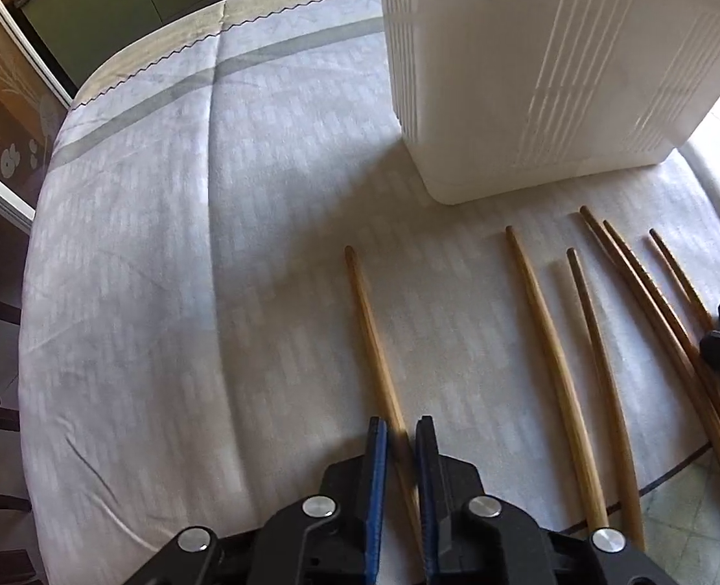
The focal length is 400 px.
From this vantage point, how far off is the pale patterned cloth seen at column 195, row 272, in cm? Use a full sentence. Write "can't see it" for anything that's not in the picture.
The range from the camera to the pale patterned cloth seen at column 195, row 272 is 15.9 cm.

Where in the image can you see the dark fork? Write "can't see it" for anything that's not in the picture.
can't see it

